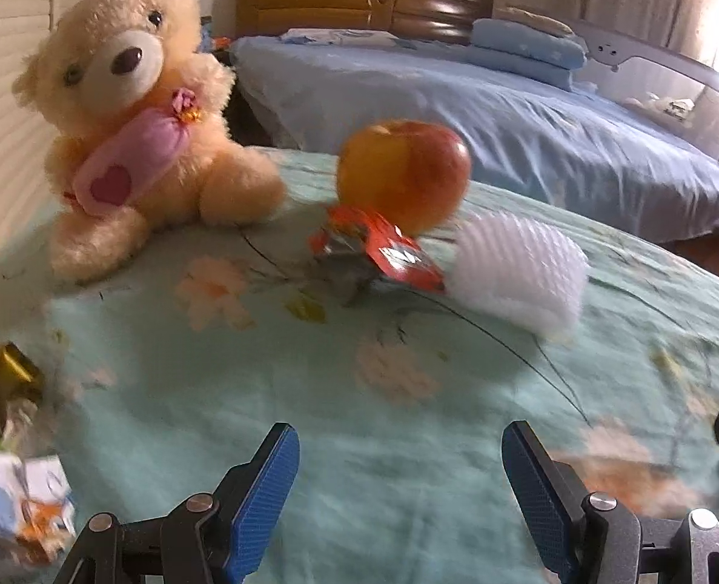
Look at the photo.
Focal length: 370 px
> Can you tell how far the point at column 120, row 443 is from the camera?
13.5 cm
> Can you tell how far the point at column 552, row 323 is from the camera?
18.7 cm
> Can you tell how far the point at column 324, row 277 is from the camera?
22.9 cm
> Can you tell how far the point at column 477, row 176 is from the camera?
38.5 cm
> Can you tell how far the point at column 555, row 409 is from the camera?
16.4 cm
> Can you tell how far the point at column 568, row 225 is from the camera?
30.6 cm
